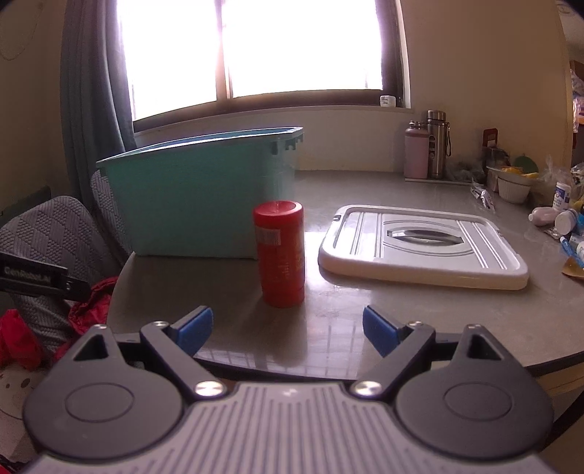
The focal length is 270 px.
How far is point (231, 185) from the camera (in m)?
0.318
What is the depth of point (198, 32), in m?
0.877
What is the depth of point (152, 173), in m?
0.320
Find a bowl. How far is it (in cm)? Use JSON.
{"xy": [514, 193], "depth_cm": 54.1}
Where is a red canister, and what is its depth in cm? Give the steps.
Pixel: (278, 221)
Edges: (258, 254), (304, 253)
Span in pixels = √((304 - 258)² + (254 - 253)²) = 46 px
Real span ≈ 4.4 cm
Depth = focal length · real span / span in pixels = 270 · 4.4 / 46 = 25.8 cm
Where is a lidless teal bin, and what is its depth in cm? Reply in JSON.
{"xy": [187, 196], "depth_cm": 33.4}
